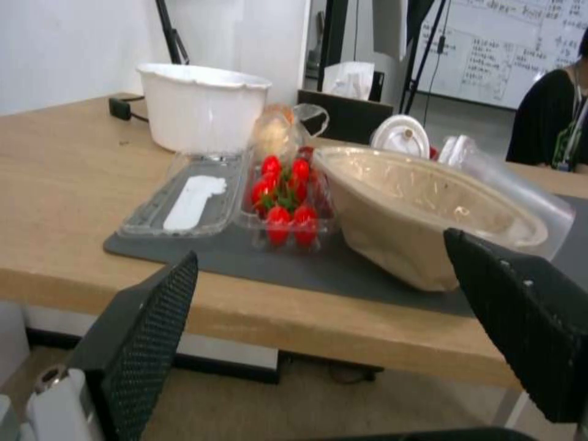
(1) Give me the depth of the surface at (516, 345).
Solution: 83 mm
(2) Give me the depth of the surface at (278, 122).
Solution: 483 mm
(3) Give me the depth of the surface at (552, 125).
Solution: 1663 mm
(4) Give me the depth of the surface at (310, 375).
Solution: 1174 mm
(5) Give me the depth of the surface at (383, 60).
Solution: 2607 mm
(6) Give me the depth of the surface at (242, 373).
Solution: 1103 mm
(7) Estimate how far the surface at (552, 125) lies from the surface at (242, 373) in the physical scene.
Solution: 1924 mm
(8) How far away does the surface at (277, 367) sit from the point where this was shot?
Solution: 1113 mm
